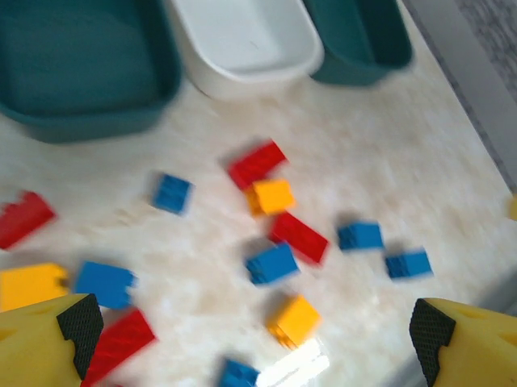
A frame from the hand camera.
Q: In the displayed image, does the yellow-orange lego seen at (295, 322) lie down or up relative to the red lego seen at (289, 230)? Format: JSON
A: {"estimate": "down"}
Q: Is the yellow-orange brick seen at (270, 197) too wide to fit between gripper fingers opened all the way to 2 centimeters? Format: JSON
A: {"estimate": true}
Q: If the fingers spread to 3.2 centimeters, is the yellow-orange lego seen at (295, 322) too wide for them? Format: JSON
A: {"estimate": true}
